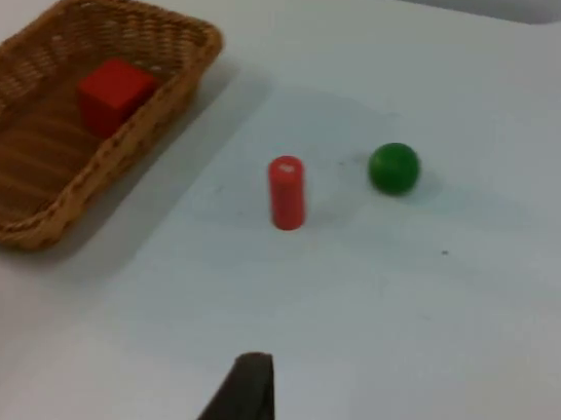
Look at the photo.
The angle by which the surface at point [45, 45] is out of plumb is 13 degrees.
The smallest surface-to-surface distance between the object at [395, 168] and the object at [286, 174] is 64mm.
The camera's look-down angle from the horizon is 47 degrees.
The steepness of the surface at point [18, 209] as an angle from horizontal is 1 degree.
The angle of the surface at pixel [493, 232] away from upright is 90 degrees.
